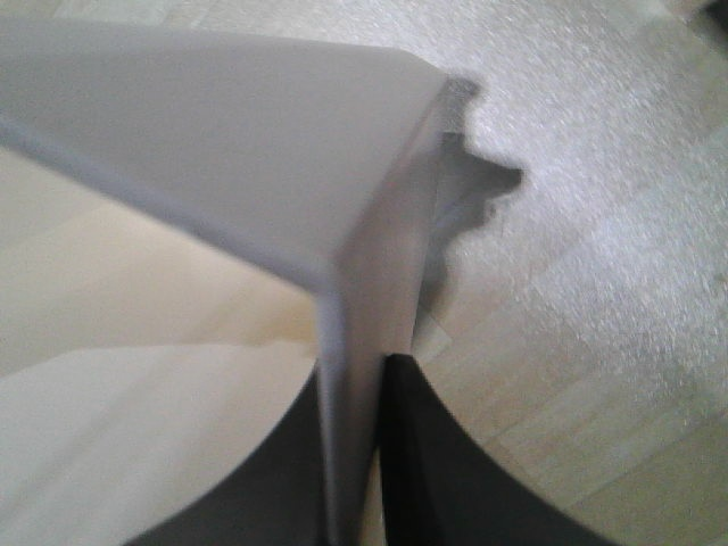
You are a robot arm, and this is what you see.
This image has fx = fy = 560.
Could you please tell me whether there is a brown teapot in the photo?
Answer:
No, there is no brown teapot in view.
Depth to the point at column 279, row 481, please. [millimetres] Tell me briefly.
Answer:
That's 72 millimeters.
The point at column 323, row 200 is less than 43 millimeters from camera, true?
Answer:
No.
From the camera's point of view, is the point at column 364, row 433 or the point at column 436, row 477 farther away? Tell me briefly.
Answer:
The point at column 364, row 433, it's more distant.
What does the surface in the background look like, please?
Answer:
A shiny, pale surface with faint stripes
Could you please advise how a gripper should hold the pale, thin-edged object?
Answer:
Grip its thin edge gently and evenly so that it doesn't bend or slip.
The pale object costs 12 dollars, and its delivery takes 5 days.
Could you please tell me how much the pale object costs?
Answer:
The pale object costs 12 dollars.
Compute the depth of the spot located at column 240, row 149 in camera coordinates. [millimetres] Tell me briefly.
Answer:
That's 85 millimeters.
